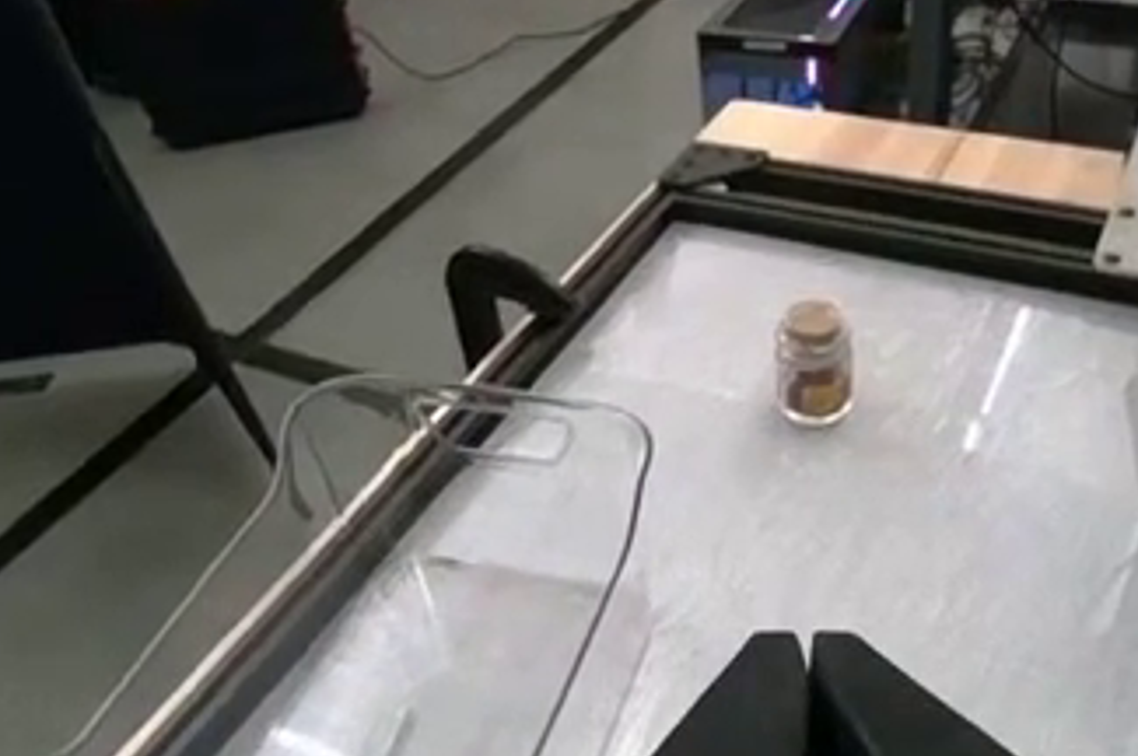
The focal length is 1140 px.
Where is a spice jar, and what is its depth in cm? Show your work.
Location: (814, 330)
Opposite edges: (815, 302), (815, 425)
Size in pixels = 425 − 302 = 123 px
True size ≈ 6.8 cm
Distance = focal length × true size ÷ size in pixels = 1140 × 6.8 ÷ 123 = 63.0 cm
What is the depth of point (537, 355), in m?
0.684
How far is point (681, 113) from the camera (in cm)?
287.2
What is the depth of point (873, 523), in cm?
57.4
